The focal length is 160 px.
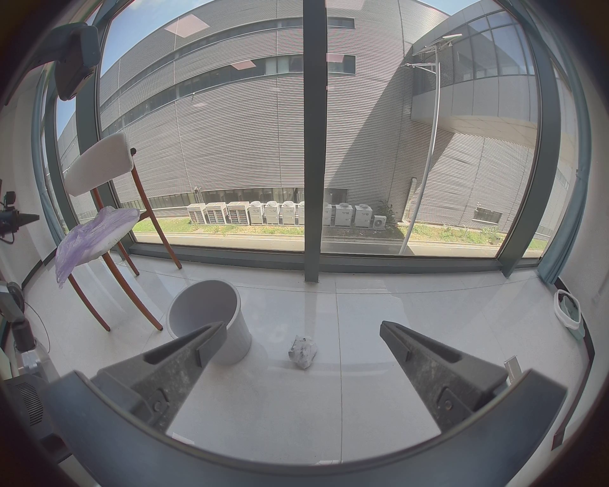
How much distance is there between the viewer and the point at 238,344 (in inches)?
17.24

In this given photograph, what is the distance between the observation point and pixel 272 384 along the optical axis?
42.4 cm

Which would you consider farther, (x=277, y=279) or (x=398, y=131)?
(x=277, y=279)

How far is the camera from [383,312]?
0.63 meters

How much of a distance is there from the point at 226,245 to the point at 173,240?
0.45 m

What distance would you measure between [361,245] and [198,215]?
93.0cm

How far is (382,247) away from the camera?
854mm

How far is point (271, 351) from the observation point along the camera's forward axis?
517 mm

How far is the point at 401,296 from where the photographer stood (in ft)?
2.27

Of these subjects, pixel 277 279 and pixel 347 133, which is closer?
pixel 347 133

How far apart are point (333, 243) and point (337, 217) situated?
0.504 feet

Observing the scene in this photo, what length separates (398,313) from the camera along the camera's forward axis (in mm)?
622

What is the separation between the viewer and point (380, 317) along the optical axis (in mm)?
614

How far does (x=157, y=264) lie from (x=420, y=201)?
160.2 cm

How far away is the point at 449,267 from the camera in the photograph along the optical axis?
779 mm

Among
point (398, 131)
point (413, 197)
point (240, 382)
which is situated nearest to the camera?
point (240, 382)

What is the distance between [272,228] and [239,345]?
1.842ft

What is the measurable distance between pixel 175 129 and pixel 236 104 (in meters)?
0.35

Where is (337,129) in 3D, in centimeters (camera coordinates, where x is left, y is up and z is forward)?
(-13.6, 45.2, 56.4)

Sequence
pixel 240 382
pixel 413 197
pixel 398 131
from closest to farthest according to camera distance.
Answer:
pixel 240 382
pixel 398 131
pixel 413 197

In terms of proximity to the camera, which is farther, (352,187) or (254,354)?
(352,187)

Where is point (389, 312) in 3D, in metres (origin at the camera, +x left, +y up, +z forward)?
(-0.373, -0.295, 0.632)

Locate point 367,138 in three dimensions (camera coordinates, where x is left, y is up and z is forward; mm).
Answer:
(-262, 429, 573)
